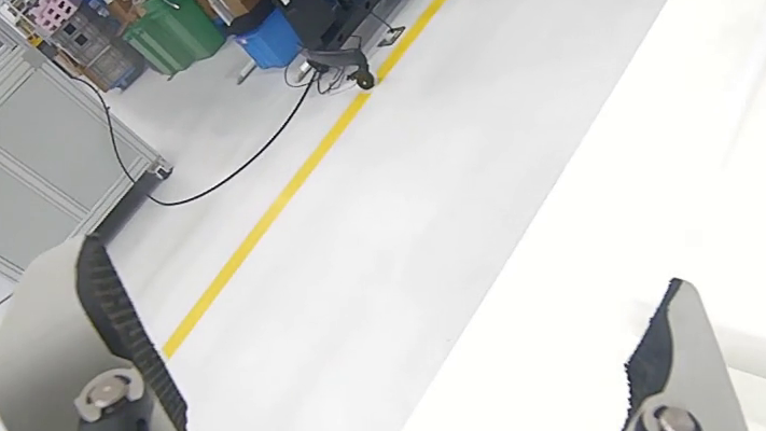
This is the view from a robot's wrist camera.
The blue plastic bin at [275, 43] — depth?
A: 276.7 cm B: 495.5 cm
A

